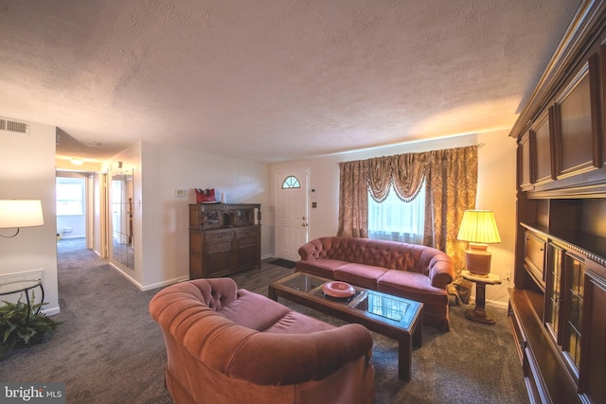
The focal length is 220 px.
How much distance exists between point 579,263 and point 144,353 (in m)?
3.28

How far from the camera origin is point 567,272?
1.34 metres

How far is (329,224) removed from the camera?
14.8ft

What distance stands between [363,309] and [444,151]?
2.53 meters

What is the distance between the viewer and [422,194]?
3.48m

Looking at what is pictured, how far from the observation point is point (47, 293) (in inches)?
107

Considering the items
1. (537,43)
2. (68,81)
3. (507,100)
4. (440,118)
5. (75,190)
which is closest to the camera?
(537,43)

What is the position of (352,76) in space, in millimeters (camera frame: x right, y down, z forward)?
(366, -928, 1651)

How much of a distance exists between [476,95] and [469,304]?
2.66m

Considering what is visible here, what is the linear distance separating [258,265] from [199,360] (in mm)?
3613

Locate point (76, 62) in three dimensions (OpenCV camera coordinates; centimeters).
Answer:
(-148, -91, 147)

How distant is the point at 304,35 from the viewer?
4.05 feet

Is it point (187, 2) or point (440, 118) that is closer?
point (187, 2)

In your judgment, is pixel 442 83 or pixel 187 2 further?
pixel 442 83

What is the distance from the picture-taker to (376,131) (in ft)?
9.94

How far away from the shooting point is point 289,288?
2627mm

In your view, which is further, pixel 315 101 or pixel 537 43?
pixel 315 101

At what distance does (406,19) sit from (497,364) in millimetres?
2730

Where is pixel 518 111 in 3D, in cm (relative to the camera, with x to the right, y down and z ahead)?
(222, -94, 231)

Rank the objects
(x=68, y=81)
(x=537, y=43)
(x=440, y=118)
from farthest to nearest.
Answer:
(x=440, y=118) → (x=68, y=81) → (x=537, y=43)

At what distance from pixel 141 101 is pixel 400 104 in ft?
7.96

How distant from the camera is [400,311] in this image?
6.85ft

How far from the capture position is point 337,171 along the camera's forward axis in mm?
4406
